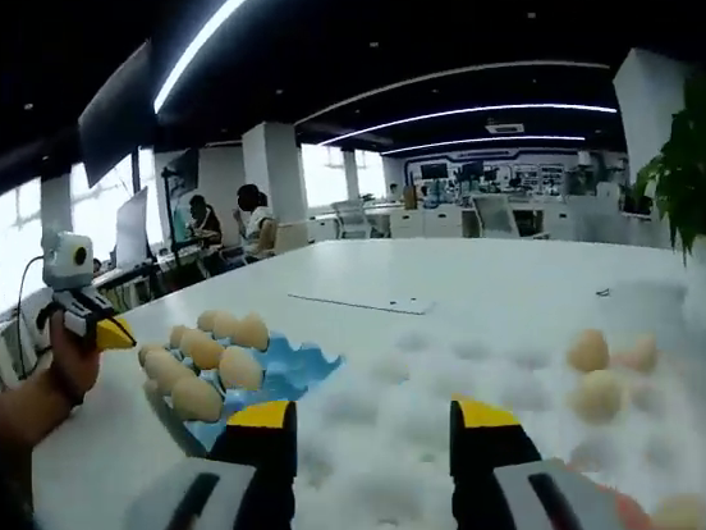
Input: Find the depth of the loose eggs seen at [587, 350]. I need it in metres.
Output: 0.14
Input: What distance is pixel [211, 298] from the camera at? I need it in metres.
Output: 0.58
Input: Find the distance between the tray seen at [285, 364] and the camera. I need it in metres.
Output: 0.22
Input: Does the camera see pixel [434, 156] from a shorter distance than pixel [325, 108]?
Output: No
Input: How far back from the lens is pixel [539, 324]? I need it in metres.
Output: 0.27
